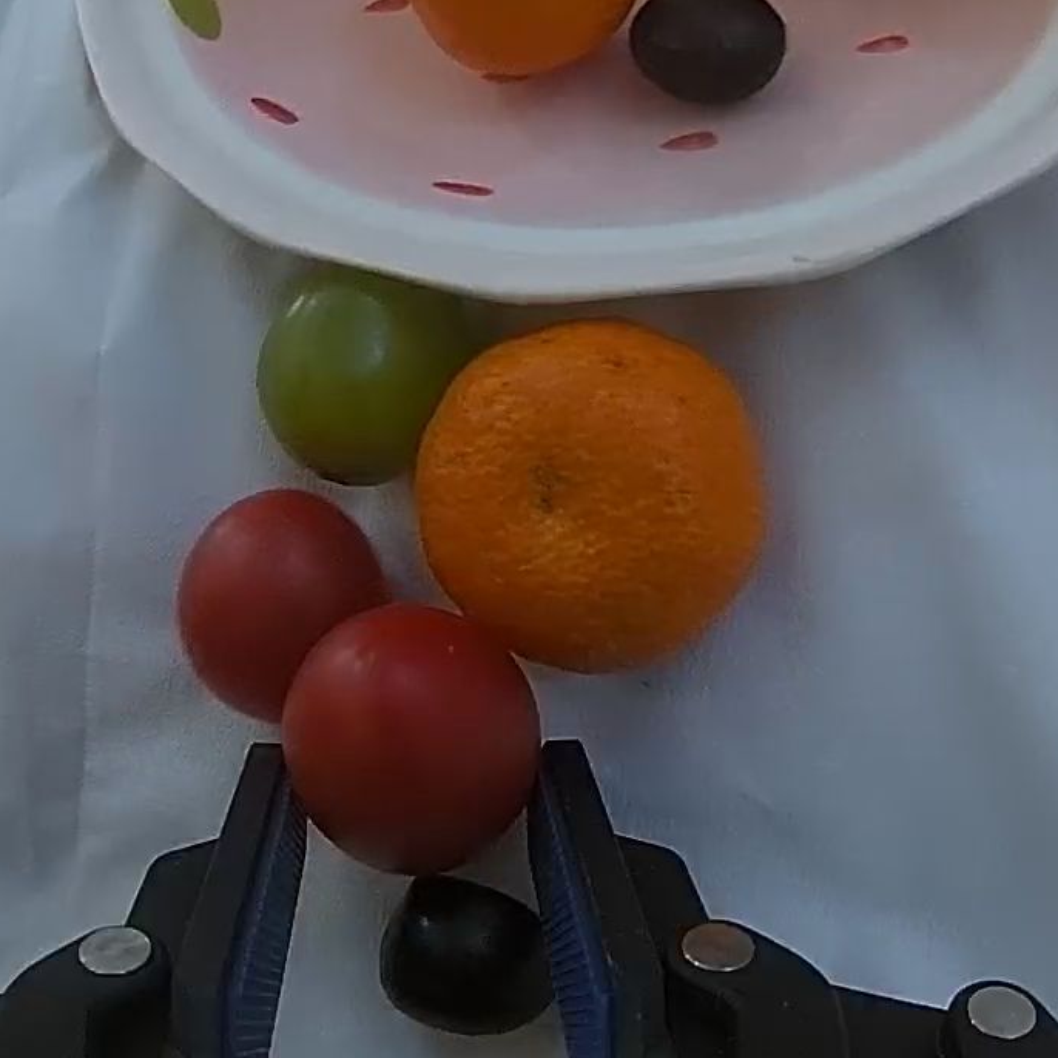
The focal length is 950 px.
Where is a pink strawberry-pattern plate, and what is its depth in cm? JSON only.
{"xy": [261, 51], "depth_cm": 15.8}
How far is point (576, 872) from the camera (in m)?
0.091
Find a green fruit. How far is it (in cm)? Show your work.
Location: (355, 364)
Endpoints: (303, 463), (405, 282)
Apparent span = √((405 - 303)² + (463 - 282)²) = 208 px
True span ≈ 2.9 cm
Distance from the camera = focal length × true span / apparent span = 950 × 2.9 / 208 = 13.2 cm
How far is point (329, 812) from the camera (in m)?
0.107
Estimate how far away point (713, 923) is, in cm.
8.0
